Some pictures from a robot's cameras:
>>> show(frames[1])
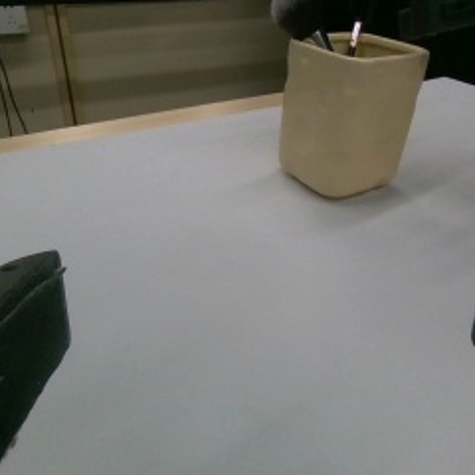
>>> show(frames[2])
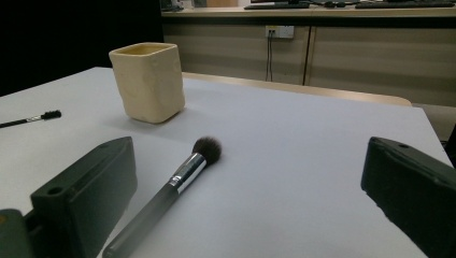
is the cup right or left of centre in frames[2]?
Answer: left
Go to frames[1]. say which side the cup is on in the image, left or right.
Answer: right
